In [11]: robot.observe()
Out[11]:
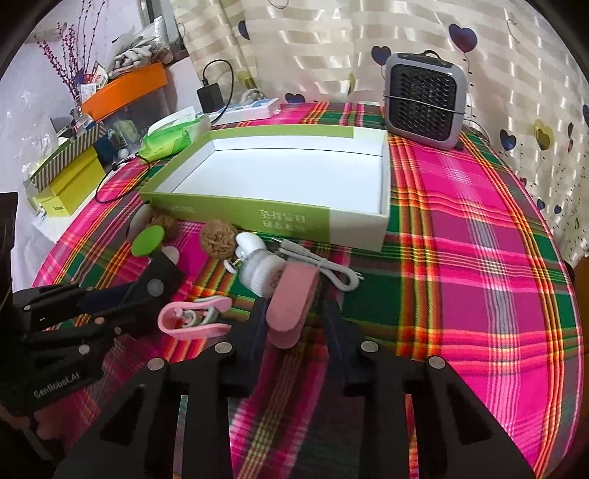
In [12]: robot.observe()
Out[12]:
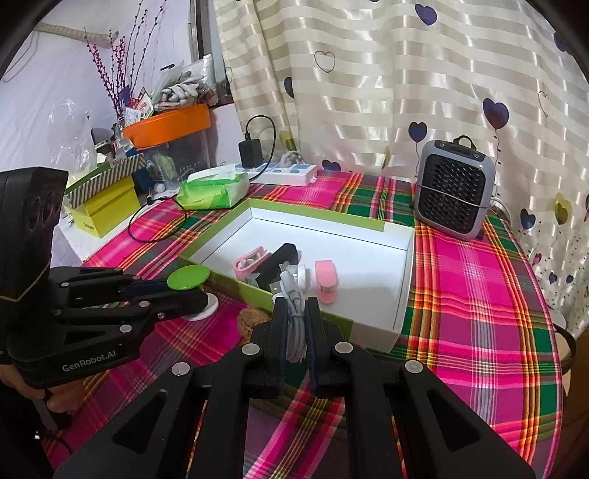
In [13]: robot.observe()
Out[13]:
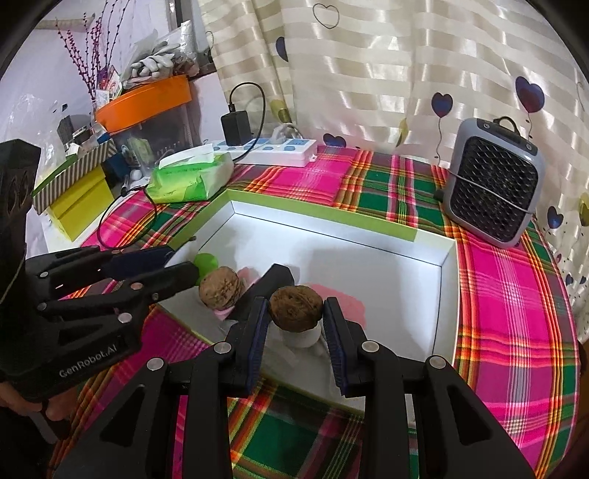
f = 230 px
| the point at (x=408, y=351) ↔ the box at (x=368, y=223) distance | 4 inches. |
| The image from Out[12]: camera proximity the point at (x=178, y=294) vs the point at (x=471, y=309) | The point at (x=178, y=294). |
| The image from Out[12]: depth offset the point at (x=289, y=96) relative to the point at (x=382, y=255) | 7 inches. |
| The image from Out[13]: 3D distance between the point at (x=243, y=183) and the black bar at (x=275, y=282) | 9 inches. |
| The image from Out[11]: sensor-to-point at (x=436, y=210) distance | 7 inches. |
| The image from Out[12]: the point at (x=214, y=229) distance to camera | 11 inches. |
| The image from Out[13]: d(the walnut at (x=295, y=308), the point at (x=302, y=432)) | 3 inches. |
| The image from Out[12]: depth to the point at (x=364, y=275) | 9 inches. |
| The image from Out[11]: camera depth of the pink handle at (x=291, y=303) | 4 inches. |
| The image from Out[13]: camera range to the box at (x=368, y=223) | 8 inches. |
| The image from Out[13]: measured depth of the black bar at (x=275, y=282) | 6 inches. |
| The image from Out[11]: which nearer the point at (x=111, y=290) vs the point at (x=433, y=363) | The point at (x=433, y=363). |
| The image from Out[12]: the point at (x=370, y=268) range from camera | 10 inches. |
